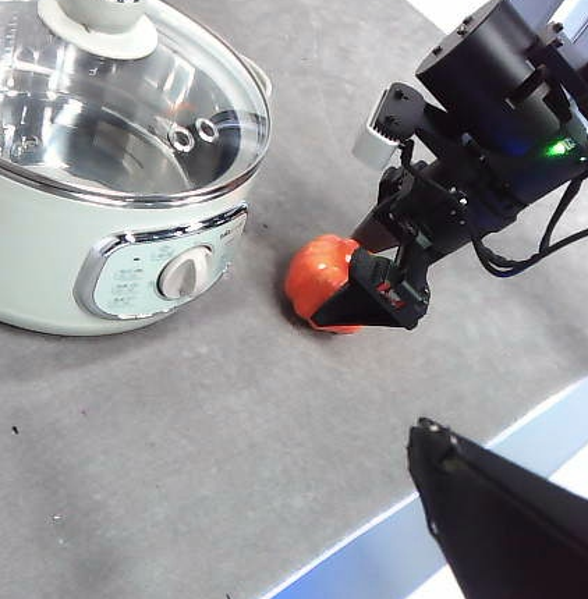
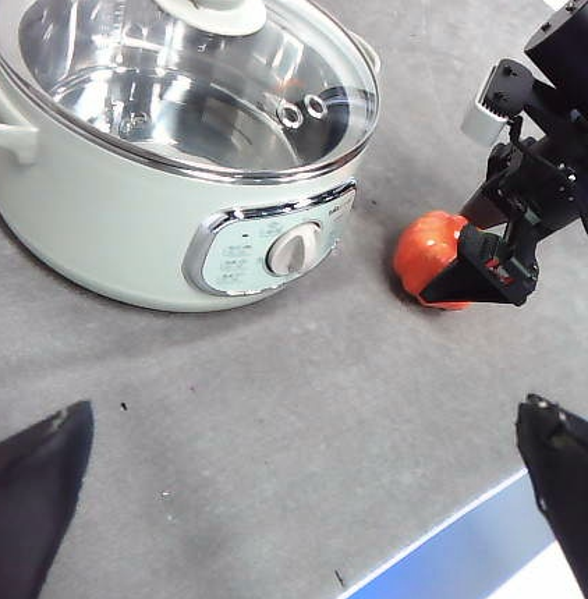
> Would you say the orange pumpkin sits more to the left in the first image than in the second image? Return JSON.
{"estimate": "yes"}
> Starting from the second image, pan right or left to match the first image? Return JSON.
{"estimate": "right"}
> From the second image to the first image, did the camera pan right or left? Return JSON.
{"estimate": "right"}
